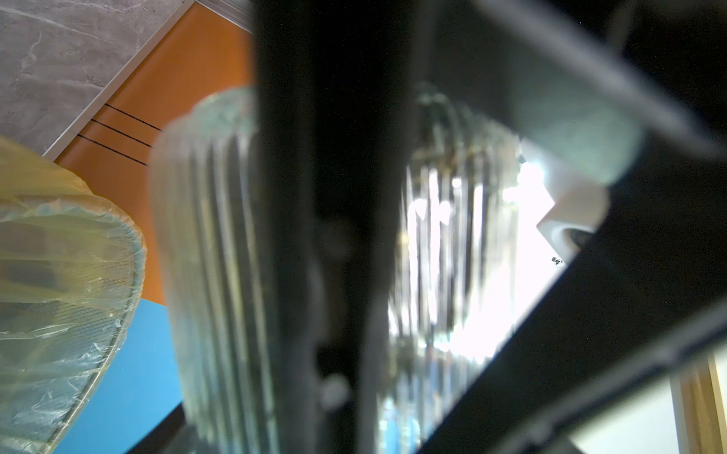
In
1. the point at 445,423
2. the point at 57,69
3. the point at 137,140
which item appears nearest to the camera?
the point at 445,423

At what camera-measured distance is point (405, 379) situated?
3.07 inches

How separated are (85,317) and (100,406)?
25.4 centimetres

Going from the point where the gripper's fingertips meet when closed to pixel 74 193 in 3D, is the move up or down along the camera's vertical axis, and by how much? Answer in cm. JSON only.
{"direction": "up", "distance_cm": 6.7}

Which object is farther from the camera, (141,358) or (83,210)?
(141,358)

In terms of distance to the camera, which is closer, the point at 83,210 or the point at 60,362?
the point at 83,210

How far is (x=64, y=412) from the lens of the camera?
23.4cm

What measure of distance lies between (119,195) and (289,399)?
57.1 cm

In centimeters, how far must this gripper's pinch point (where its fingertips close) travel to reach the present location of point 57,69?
57.5

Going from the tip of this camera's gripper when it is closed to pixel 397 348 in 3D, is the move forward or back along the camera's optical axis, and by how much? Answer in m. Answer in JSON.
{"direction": "forward", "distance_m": 0.049}

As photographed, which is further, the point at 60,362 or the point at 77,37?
the point at 77,37

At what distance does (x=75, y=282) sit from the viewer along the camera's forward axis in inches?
9.13

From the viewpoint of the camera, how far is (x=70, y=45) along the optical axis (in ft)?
1.224

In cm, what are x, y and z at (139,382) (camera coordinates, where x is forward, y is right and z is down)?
(40.5, -34.4, 23.9)

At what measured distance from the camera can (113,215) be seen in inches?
7.24

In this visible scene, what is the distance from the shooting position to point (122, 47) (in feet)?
1.485

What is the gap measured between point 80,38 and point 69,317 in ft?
1.305

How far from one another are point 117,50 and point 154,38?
3.91 inches

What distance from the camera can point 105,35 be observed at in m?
0.415

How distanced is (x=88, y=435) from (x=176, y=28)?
0.720 meters

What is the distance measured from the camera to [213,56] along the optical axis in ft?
1.923

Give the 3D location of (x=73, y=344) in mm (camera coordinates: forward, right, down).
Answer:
(244, -271, 110)

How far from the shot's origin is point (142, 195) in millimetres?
470

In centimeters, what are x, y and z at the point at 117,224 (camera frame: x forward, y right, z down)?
(19.5, -18.3, 0.2)

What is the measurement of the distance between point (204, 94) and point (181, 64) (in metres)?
0.081

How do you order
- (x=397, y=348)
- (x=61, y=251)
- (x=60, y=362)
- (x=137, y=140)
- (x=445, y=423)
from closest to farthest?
1. (x=445, y=423)
2. (x=397, y=348)
3. (x=61, y=251)
4. (x=60, y=362)
5. (x=137, y=140)

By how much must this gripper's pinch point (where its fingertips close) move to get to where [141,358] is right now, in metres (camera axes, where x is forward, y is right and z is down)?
(0.317, -0.349, 0.157)
